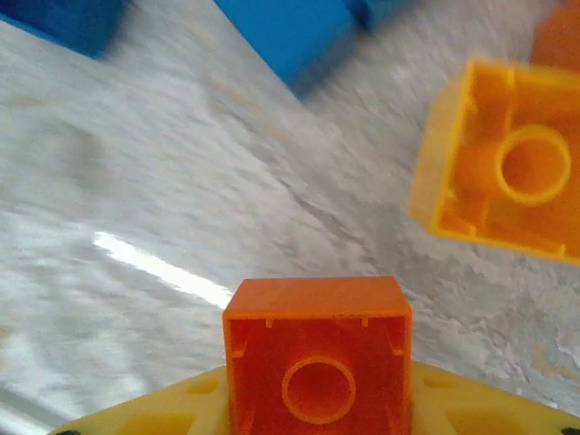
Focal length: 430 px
I'd like the distance from the camera to the spot at pixel (x=103, y=405). I need it in cm. Leave out the unit.
14

Camera-to-spot at pixel (x=433, y=57) range in cm? Leave out the unit.
11

Taking depth into account, what's the distance between the spot at pixel (x=103, y=405) and the spot at pixel (x=151, y=367) in cm? Leave out the unit.
2

Roughly how far is the spot at pixel (x=526, y=331) from the spot at pixel (x=433, y=57) in the actual scene in cm? Leave out the unit.
8

